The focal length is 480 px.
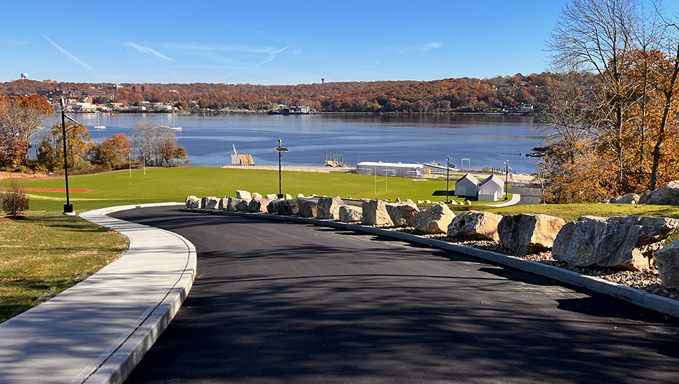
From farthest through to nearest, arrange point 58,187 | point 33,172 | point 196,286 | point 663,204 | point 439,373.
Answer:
point 33,172, point 58,187, point 663,204, point 196,286, point 439,373

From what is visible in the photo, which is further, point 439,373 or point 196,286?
point 196,286

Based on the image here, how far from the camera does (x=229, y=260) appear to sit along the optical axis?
37.1 ft

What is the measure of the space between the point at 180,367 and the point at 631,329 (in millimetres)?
5602

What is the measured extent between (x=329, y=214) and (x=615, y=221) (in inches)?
429

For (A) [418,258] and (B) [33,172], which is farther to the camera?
(B) [33,172]

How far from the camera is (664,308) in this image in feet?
21.9

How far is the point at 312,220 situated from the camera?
18312 mm

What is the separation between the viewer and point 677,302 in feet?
21.6

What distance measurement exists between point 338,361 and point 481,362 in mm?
1566

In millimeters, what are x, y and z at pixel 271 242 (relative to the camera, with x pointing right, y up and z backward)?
(-1947, -1451, -13680)

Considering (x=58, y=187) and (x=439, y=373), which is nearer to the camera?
(x=439, y=373)

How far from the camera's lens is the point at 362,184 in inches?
2217

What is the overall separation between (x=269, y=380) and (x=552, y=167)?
97.6 ft

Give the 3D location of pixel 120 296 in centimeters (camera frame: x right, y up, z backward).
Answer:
(-352, -168, -769)

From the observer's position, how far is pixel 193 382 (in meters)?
4.95

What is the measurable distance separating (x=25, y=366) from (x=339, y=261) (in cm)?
639

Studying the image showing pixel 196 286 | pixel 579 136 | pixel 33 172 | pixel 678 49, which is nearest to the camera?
pixel 196 286

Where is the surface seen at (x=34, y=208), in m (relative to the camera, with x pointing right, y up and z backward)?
(-19.60, -1.07, -30.81)

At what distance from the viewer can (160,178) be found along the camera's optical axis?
57.2 meters

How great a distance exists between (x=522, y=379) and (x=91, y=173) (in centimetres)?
7663

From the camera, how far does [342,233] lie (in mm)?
15344

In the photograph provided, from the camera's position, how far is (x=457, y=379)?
16.0ft
